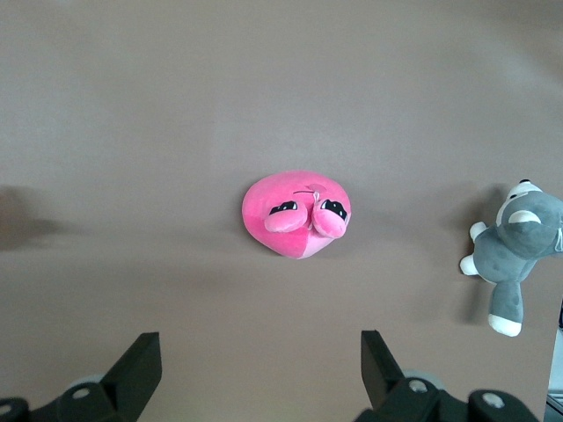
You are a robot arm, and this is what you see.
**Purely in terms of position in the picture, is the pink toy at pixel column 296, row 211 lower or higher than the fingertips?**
higher

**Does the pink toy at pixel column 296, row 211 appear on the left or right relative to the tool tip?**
right

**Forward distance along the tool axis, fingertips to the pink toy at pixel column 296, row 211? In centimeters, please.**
31.4 centimeters

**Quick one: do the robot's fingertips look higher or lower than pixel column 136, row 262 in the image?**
lower

